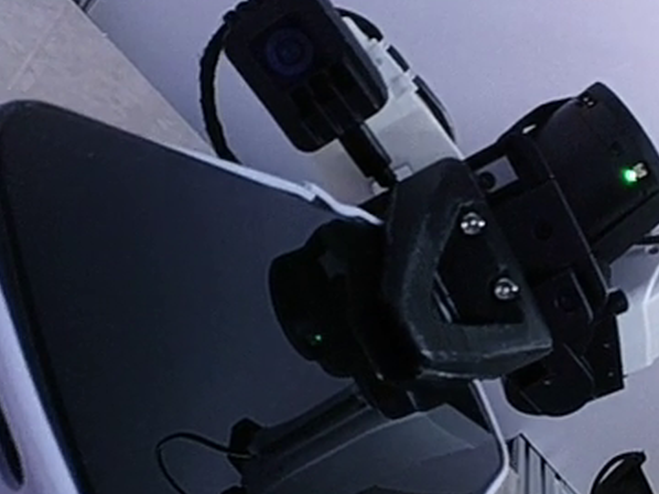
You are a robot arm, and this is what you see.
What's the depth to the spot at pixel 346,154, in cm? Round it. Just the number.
21
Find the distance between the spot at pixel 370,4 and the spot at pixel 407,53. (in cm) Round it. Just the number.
6
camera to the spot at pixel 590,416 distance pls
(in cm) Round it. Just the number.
68
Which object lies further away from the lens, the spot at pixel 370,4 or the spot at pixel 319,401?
spot at pixel 370,4
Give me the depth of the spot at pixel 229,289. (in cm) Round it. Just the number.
8
